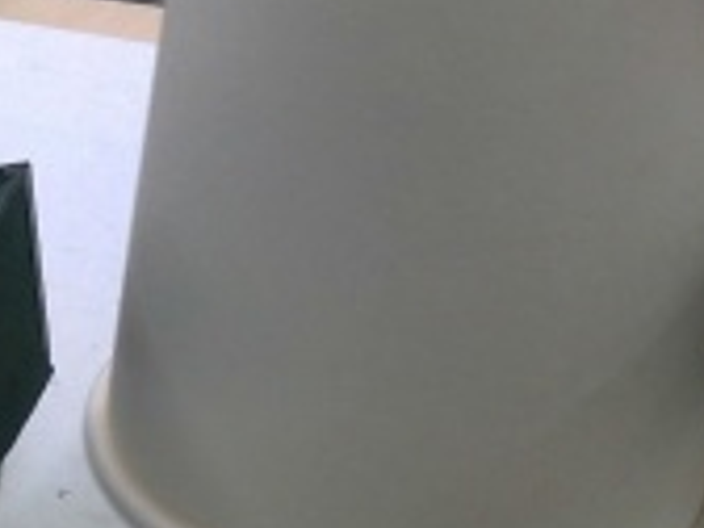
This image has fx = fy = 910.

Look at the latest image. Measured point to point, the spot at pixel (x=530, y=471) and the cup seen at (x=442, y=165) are 34 mm apart.
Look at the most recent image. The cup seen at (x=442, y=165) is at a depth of 85 mm.
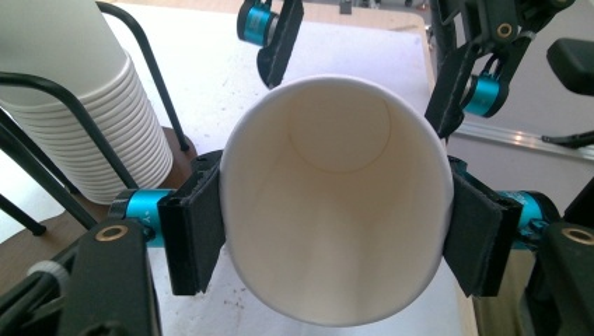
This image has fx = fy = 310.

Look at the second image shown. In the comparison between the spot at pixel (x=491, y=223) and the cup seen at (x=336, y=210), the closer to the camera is the spot at pixel (x=491, y=223).
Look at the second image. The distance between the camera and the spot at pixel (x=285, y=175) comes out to 132 mm.
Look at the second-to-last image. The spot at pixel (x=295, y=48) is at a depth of 86 mm.
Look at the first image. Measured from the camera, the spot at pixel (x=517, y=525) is 97 mm away.
